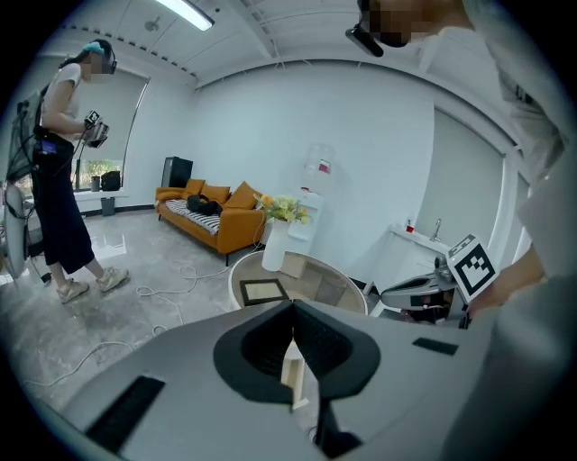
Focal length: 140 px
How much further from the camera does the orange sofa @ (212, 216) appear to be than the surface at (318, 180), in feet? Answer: 0.6
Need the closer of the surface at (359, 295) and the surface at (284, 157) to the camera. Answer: surface at (359, 295)
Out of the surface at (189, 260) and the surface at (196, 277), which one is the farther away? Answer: surface at (189, 260)
